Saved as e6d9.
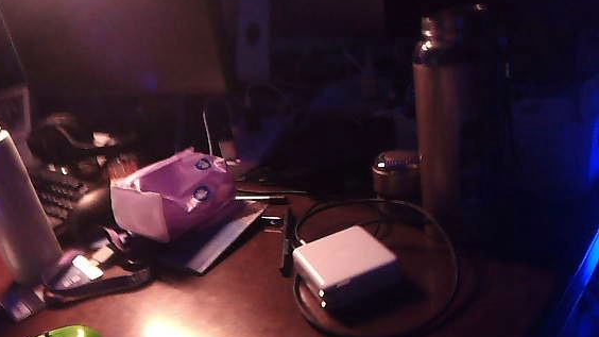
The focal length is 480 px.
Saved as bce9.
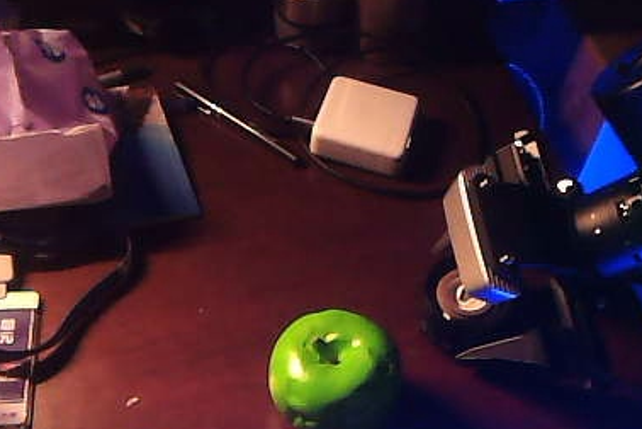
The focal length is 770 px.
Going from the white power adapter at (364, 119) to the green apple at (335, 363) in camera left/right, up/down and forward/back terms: 21 mm to the left, 184 mm down and 190 mm back.
